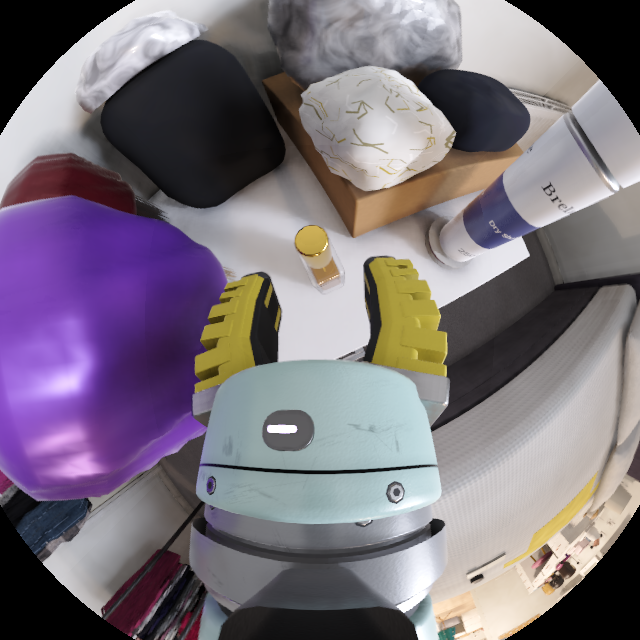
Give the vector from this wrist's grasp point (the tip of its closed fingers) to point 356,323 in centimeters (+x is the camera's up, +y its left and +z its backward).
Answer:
(-1.6, -4.5, -15.3)

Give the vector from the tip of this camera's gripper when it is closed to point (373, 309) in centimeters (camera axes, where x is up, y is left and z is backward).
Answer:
(-0.8, -2.1, 3.4)

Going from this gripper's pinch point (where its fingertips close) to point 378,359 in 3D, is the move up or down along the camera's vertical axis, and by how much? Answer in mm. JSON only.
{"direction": "down", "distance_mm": 24}

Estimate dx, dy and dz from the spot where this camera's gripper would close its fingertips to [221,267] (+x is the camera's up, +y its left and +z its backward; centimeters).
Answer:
(3.2, 8.2, -5.2)

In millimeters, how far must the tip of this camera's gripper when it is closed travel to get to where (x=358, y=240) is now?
182

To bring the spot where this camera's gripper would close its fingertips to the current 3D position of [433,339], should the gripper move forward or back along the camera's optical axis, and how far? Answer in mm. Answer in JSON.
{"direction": "back", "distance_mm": 52}

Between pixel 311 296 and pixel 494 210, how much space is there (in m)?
0.221

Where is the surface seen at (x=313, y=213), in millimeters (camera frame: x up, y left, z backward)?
(142, 9, -273)

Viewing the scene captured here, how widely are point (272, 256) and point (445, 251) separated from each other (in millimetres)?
221

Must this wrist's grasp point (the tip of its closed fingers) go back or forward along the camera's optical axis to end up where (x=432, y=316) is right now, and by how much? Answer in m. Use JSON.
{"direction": "back", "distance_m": 0.044}

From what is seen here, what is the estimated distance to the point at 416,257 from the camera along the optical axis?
0.854 feet

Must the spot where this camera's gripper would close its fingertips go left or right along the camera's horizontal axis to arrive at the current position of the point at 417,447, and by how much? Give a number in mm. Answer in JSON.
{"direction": "right", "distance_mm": 21}

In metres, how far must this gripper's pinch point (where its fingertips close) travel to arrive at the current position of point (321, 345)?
0.165

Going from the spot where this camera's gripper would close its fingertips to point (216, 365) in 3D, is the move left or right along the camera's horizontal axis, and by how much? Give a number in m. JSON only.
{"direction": "left", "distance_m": 0.036}

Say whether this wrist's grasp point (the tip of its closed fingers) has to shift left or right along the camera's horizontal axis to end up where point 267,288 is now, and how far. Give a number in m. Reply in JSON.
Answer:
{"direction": "left", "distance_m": 0.027}

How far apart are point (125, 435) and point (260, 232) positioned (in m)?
0.277

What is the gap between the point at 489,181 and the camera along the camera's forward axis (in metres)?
0.211

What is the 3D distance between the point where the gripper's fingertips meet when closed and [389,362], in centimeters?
6.3

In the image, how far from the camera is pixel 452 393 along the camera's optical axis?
0.756 m

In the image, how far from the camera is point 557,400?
33.8cm
